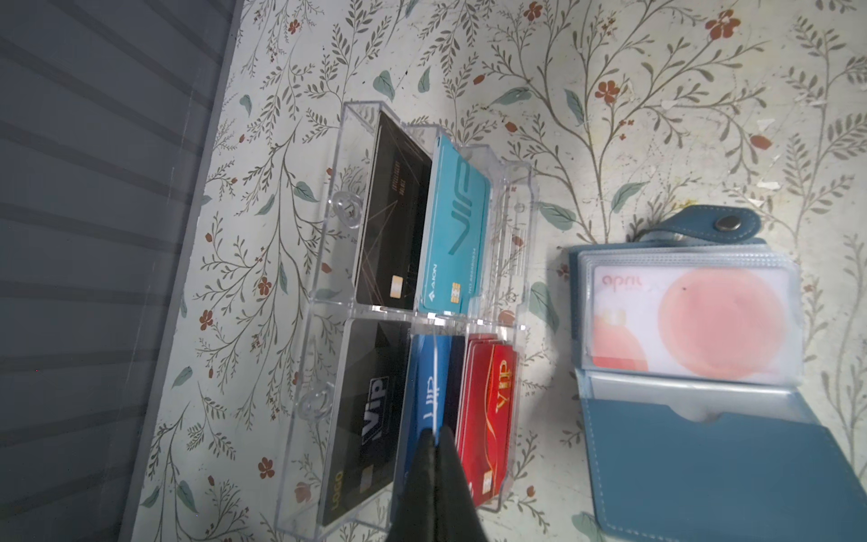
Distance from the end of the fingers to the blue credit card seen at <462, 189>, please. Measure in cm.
I estimate 13.1 centimetres.
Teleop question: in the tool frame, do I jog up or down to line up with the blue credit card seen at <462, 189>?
Go up.
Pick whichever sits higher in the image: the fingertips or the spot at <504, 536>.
In the image, the fingertips appear higher than the spot at <504, 536>.
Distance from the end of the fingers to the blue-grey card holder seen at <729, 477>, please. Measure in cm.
I estimate 13.7 centimetres.
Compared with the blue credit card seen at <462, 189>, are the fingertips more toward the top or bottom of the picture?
The fingertips are nearer the bottom of the picture than the blue credit card seen at <462, 189>.
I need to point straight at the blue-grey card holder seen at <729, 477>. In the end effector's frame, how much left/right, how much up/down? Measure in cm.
Move 12.9 centimetres right and 4.5 centimetres down.
